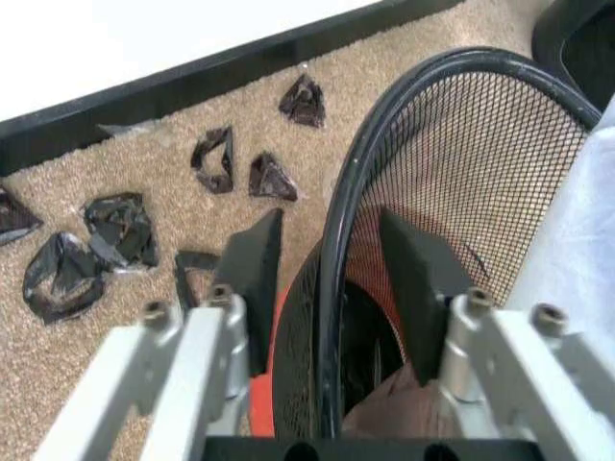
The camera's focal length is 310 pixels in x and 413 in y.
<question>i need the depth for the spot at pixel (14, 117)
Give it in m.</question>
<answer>From where the picture was taken, the spot at pixel (14, 117) is about 0.266m away.</answer>
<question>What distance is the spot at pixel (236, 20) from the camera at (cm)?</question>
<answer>The depth of the spot at pixel (236, 20) is 32.6cm.</answer>
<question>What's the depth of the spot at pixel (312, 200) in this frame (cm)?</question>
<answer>From the viewpoint of this photo, the spot at pixel (312, 200) is 40.2cm away.</answer>
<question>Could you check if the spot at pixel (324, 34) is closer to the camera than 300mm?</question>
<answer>No</answer>
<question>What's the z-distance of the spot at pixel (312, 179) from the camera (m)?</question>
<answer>The z-distance from the camera to the spot at pixel (312, 179) is 0.409m.</answer>
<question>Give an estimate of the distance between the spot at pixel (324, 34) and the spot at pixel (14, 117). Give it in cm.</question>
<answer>Going straight from the spot at pixel (324, 34) to the spot at pixel (14, 117) covers 34.0cm.</answer>
